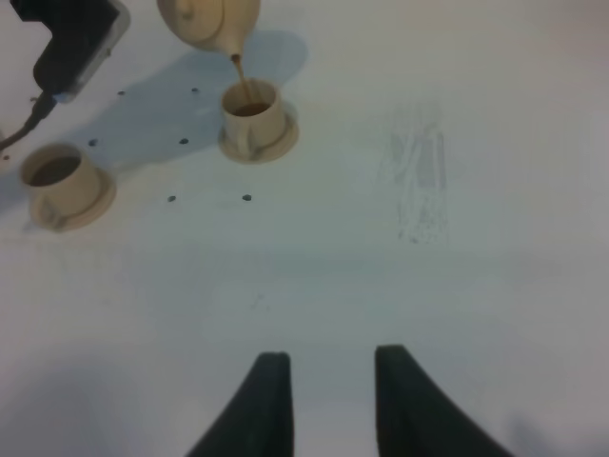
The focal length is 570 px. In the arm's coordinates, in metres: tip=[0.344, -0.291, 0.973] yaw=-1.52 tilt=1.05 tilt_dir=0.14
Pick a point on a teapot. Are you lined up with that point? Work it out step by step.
Teapot: at (207, 24)
Spot straight below the gripper: below the picture
Error right in the picture ~ -0.087 m
Error up in the picture ~ 0.315 m
Picture right, in the arm's axes = (cos(yaw), sin(yaw)) = (cos(-1.52), sin(-1.52)) = (0.051, -0.999)
Picture up, in the arm's axes = (-sin(yaw), cos(yaw)) = (0.999, 0.051)
Move = error right * picture right + error up * picture up = -0.087 * (0.051, -0.999) + 0.315 * (0.999, 0.051) = (0.310, 0.103) m
Target = tip + move = (0.344, -0.291) + (0.310, 0.103) = (0.654, -0.188) m
Length of the move = sqrt(0.310**2 + 0.103**2) = 0.327 m
Lined up (within 0.02 m)? 0.327 >= 0.02, so no
